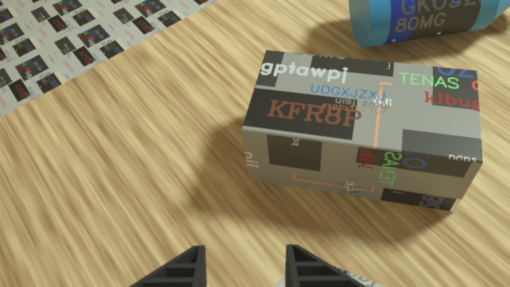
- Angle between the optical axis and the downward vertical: 36°
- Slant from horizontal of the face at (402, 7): 58°
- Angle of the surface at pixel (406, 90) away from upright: 90°
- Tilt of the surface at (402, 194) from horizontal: 90°
